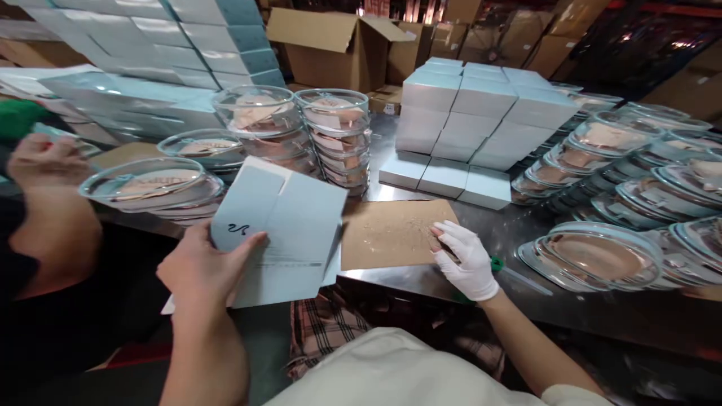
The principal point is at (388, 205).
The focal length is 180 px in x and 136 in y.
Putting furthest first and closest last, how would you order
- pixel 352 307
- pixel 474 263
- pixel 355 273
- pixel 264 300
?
pixel 352 307, pixel 355 273, pixel 264 300, pixel 474 263

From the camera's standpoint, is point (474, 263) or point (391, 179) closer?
point (474, 263)

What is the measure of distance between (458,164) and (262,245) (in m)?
0.63

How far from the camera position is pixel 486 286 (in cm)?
26.4

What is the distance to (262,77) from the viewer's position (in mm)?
601

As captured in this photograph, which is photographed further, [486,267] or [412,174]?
[412,174]

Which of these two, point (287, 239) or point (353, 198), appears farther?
point (353, 198)

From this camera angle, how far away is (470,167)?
624 millimetres

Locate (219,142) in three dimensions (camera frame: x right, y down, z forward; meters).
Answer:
(-0.402, -0.198, 0.426)

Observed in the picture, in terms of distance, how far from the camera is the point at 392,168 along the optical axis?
1.922 feet

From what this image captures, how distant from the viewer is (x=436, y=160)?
2.085 ft

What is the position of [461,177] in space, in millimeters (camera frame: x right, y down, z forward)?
(238, -118, 581)

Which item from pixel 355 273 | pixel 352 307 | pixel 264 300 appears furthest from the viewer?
pixel 352 307

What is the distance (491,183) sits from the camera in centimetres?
57.3

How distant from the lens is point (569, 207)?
0.55 meters

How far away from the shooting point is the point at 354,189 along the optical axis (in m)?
0.57

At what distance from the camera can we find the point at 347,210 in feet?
1.74

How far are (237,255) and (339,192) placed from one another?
8.90 inches

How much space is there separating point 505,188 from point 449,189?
17.9 cm

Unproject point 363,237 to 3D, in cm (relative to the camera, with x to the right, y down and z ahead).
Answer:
(-6.3, 11.2, 46.5)

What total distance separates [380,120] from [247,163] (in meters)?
0.97

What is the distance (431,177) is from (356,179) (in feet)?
0.77

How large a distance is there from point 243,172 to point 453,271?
37.7 centimetres
